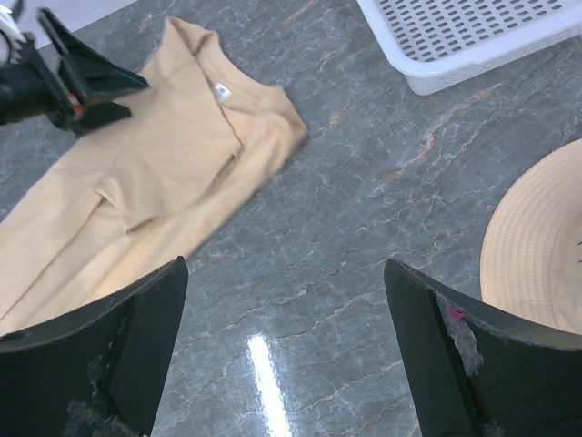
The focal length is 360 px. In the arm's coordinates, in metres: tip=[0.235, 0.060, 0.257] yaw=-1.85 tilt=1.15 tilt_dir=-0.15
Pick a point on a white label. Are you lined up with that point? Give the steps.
White label: at (218, 90)
Spot straight below the gripper: (350, 297)
Gap right in the image: about -0.165 m
Gap up in the image: about 0.280 m
Image right, in the arm's axes = (cos(yaw), sin(yaw)) = (cos(-1.85), sin(-1.85)) = (-0.276, -0.961)
Image up, in the arm's axes = (-sin(yaw), cos(yaw)) = (0.961, -0.276)
Move = gap right * image right + gap up * image up = -0.165 * (-0.276, -0.961) + 0.280 * (0.961, -0.276) = (0.315, 0.081) m
New position = tip + move = (0.235, 0.060) + (0.315, 0.081) = (0.550, 0.141) m
Length of the move = sqrt(0.315^2 + 0.081^2) = 0.325 m
Lined up (within 0.02 m)? 0.325 >= 0.02, so no
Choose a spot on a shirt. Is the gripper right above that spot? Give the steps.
Shirt: at (173, 164)
Spot straight below the gripper: (350, 297)
Gap right in the image: about -0.225 m
Gap up in the image: about 0.178 m
Image right, in the arm's axes = (cos(yaw), sin(yaw)) = (cos(-1.85), sin(-1.85)) = (-0.276, -0.961)
Image up, in the arm's axes = (-sin(yaw), cos(yaw)) = (0.961, -0.276)
Move = gap right * image right + gap up * image up = -0.225 * (-0.276, -0.961) + 0.178 * (0.961, -0.276) = (0.233, 0.167) m
New position = tip + move = (0.235, 0.060) + (0.233, 0.167) = (0.468, 0.227) m
Length of the move = sqrt(0.233^2 + 0.167^2) = 0.287 m
Lined up (within 0.02 m)? 0.287 >= 0.02, so no
